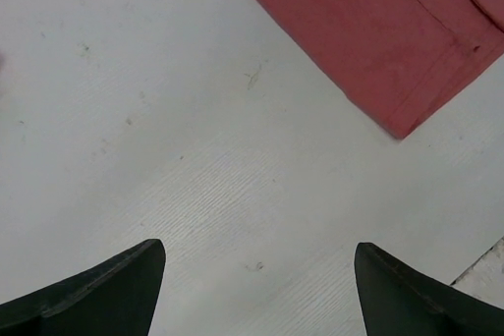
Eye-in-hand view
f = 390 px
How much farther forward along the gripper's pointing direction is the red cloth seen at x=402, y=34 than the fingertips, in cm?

30.8 cm or so.

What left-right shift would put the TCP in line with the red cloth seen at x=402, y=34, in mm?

It's 139 mm right.

